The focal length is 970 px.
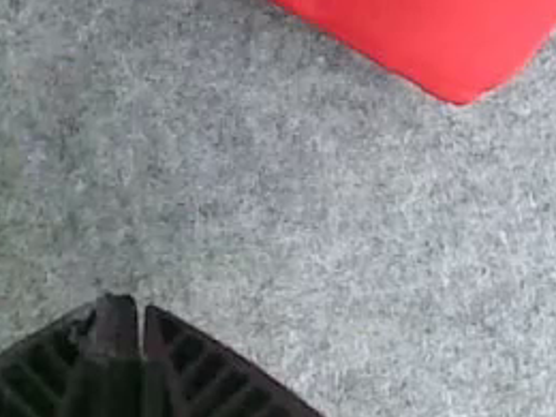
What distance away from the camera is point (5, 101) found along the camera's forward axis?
0.221 m

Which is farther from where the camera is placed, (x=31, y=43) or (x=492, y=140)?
(x=492, y=140)

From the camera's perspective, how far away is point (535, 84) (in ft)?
0.842

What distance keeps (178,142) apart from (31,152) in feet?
0.117

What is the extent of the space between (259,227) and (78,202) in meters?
0.046

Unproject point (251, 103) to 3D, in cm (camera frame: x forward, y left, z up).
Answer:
(23.7, 0.6, 2.6)

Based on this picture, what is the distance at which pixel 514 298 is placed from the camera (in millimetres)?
266

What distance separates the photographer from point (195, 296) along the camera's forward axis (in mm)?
242

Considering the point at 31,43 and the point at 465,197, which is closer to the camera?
the point at 31,43

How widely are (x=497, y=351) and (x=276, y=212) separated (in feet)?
0.237

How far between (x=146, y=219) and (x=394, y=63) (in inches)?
2.75

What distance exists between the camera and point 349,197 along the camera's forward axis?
248 millimetres

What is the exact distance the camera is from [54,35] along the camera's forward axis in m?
0.221

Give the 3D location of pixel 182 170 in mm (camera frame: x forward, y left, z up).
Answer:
(236, 23, 9)

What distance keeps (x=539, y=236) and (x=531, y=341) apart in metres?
0.028

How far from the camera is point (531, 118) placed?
258mm

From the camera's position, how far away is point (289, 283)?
248mm

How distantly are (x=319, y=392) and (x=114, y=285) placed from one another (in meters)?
0.061

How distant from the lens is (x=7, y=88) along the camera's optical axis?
0.221 meters

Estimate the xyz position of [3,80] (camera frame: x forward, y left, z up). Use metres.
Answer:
(0.220, 0.064, 0.030)
